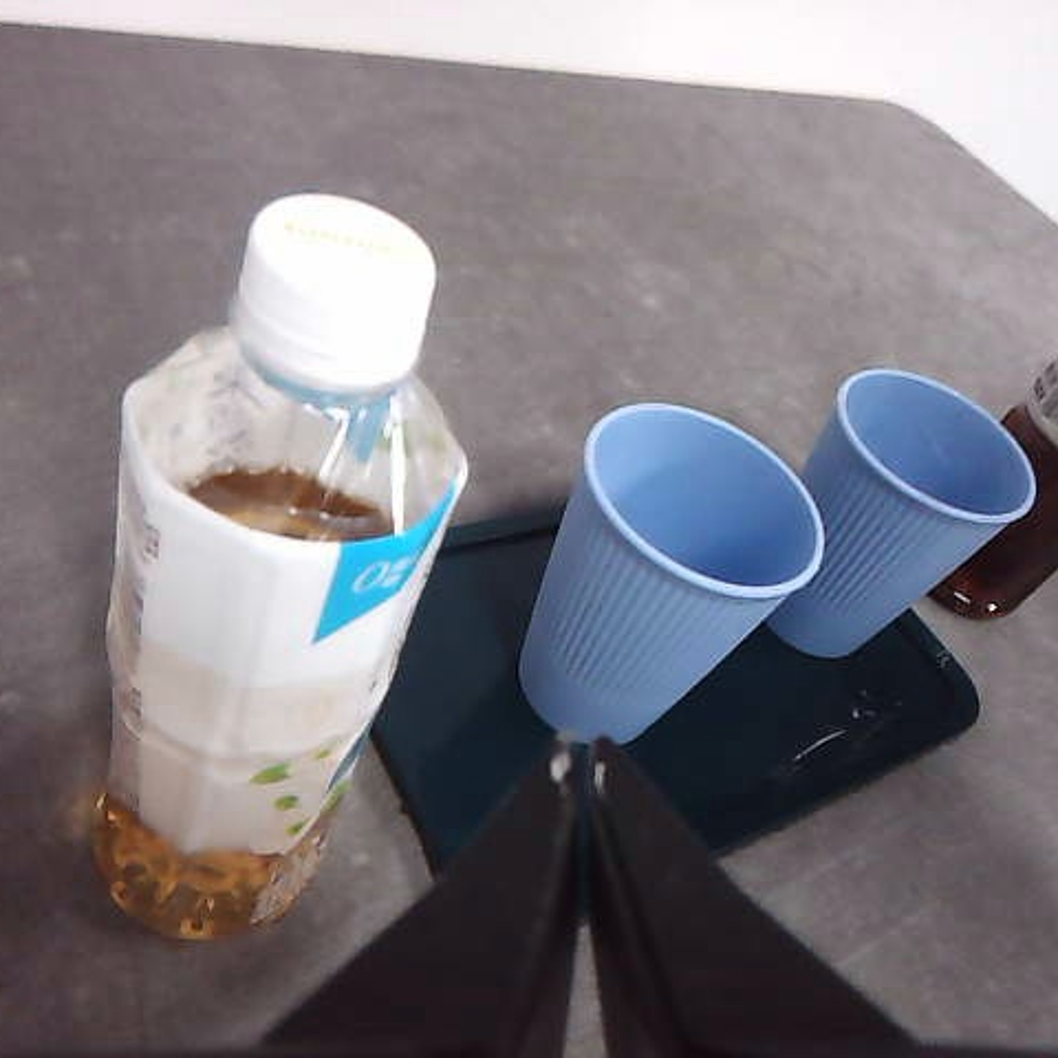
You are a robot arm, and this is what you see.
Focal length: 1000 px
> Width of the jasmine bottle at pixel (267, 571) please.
Somewhere near 2.4 inches.
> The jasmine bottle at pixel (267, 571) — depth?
Roughly 6.8 inches.
